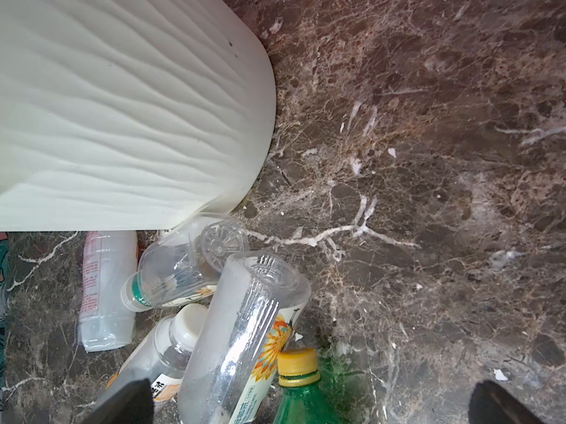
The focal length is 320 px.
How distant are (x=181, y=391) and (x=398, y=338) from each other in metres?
0.18

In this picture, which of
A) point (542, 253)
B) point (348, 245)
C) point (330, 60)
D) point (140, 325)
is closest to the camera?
point (542, 253)

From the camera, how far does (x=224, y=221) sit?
0.30m

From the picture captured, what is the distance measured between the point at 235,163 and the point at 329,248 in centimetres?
10.7

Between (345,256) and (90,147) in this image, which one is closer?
(90,147)

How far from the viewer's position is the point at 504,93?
204mm

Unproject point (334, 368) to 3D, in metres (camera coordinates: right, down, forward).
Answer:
(0.043, 0.118, 0.256)

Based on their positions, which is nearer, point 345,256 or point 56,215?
point 56,215

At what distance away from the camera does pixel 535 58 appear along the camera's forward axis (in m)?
0.20

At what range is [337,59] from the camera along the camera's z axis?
0.28 metres

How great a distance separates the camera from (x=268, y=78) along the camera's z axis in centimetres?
30.4

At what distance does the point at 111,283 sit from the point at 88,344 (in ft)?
0.19

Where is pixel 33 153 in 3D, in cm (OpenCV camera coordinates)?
(-12.5, -2.8, 17.2)

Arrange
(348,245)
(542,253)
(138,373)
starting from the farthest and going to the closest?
1. (138,373)
2. (348,245)
3. (542,253)

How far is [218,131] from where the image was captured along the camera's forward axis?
25.4cm

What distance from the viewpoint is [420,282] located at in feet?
0.73

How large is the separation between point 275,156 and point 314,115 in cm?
5.2

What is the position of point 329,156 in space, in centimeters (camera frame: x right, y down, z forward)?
(4.1, -4.5, 27.5)

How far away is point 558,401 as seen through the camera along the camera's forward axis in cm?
17.3

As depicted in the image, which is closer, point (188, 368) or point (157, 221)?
point (188, 368)

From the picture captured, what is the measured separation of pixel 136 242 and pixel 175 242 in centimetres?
15.2

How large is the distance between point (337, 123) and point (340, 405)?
21.6 centimetres

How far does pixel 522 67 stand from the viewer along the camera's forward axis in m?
0.20
